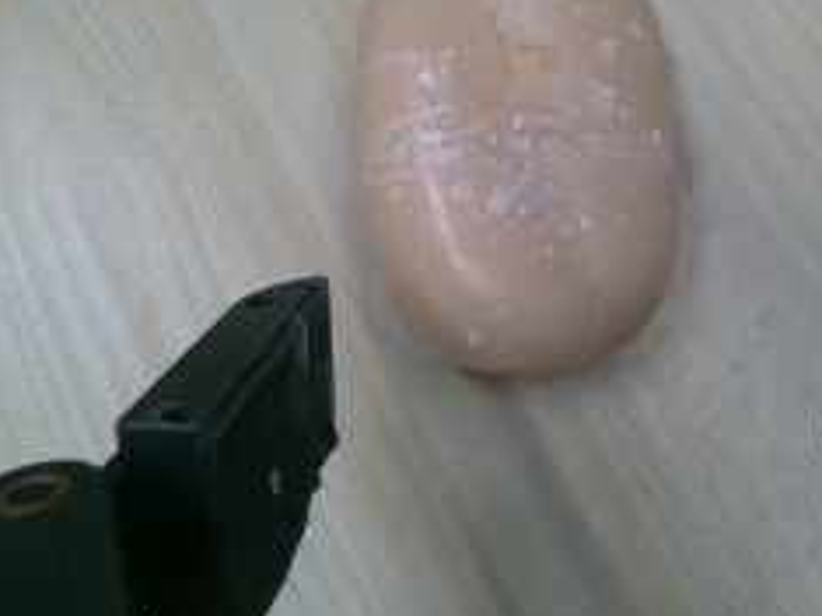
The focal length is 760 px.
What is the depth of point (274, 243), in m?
0.150
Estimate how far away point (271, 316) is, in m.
0.083
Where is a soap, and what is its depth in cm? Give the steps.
Pixel: (519, 131)
Edge pixels: (358, 136), (676, 136)
Size in the image = 676 - 358 = 318 px
True size ≈ 5.6 cm
Depth = focal length × true size / size in the image = 760 × 5.6 / 318 = 13.4 cm
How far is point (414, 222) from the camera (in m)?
0.127
